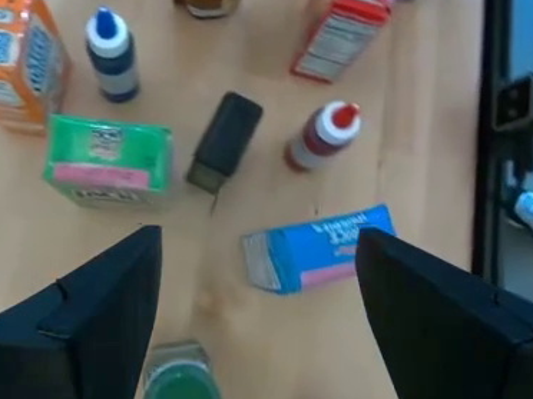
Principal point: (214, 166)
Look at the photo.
what's the x/y/z offset of the green-lidded jar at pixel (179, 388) from the fingertips in millimetres? camera axes: x right, y down, z forward
[-30, 104, 147]
Position of the green packet w.r.t. the fingertips, camera axes x right, y down, z forward, in millimetres.
[-69, -25, 155]
